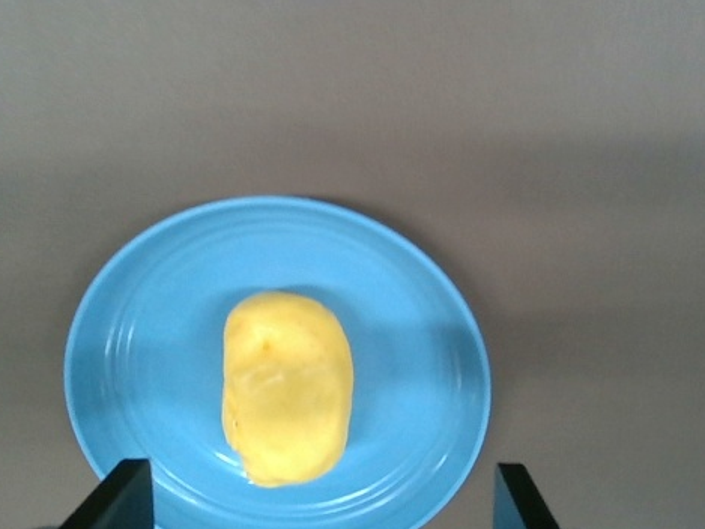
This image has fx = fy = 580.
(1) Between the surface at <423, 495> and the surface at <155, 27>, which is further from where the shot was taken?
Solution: the surface at <423, 495>
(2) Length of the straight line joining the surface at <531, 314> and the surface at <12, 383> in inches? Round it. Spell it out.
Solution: ten inches
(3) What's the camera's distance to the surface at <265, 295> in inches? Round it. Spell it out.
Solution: ten inches
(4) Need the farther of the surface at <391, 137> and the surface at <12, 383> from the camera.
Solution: the surface at <12, 383>
